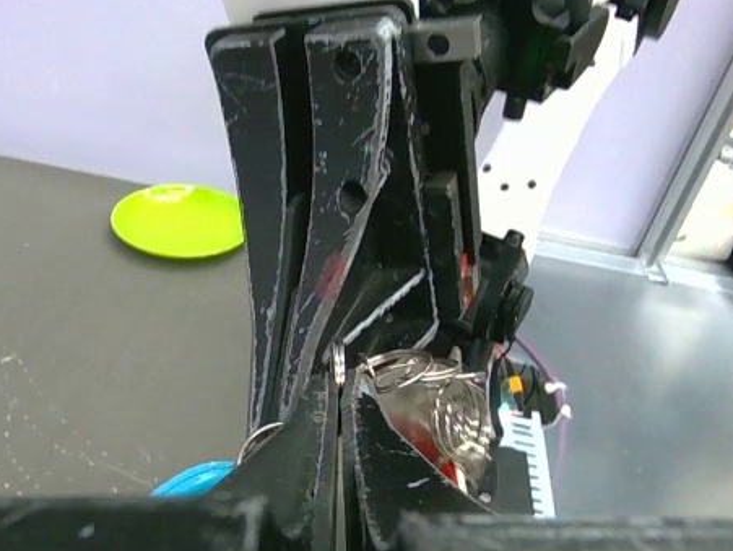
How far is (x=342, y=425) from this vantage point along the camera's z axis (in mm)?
110

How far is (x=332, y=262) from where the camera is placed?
0.17 metres

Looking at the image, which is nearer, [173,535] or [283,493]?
[173,535]

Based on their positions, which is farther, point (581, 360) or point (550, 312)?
point (550, 312)

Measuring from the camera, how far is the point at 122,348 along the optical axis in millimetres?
528

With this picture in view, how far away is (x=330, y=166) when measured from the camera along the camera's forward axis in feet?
0.55

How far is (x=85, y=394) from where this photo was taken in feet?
1.57

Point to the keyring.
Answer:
(405,374)

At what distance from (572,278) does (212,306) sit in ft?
1.36

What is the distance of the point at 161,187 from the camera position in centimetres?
73.3

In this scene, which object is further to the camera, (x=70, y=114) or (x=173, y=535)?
(x=70, y=114)

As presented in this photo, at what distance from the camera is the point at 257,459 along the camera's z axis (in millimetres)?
91

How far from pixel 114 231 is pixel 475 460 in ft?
1.86

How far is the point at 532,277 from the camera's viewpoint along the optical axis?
738 mm

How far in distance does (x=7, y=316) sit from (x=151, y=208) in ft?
0.71

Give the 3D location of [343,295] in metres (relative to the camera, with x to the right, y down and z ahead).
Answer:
(-0.006, 0.005, 0.174)

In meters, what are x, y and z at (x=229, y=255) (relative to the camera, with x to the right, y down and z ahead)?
(-0.145, -0.020, 0.671)

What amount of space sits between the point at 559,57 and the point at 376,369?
0.600 feet
